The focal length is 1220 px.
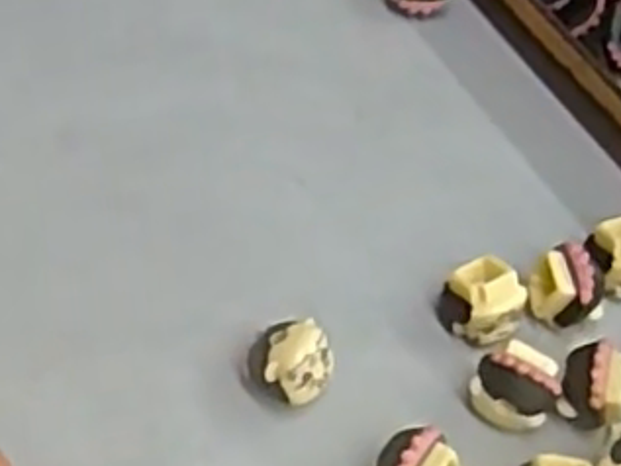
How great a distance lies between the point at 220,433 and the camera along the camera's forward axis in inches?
9.38

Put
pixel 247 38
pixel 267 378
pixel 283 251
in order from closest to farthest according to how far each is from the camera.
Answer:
1. pixel 267 378
2. pixel 283 251
3. pixel 247 38

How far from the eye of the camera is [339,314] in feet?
0.84

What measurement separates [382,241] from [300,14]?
0.07 meters

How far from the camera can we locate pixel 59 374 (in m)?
0.24

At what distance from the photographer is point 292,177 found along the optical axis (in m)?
0.27

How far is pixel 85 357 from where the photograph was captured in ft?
0.80

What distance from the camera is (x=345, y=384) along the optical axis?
9.76 inches

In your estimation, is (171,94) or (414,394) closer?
(414,394)

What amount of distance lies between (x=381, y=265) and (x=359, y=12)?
2.97 inches

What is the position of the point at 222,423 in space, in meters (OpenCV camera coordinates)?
(-0.017, 0.037, 0.239)

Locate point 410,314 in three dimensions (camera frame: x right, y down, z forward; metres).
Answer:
(0.021, 0.017, 0.257)

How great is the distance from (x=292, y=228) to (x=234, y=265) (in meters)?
0.02

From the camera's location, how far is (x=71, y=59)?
28.8 centimetres

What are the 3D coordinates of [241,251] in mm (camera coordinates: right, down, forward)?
(-15, 4, 264)

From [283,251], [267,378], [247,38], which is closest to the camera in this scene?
[267,378]

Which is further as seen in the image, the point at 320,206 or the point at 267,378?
the point at 320,206

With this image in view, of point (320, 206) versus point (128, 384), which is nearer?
point (128, 384)

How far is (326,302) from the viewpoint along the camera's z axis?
25.8 cm

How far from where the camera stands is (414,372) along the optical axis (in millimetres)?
251

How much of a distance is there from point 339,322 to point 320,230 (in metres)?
0.02

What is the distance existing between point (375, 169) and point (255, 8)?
0.06 meters
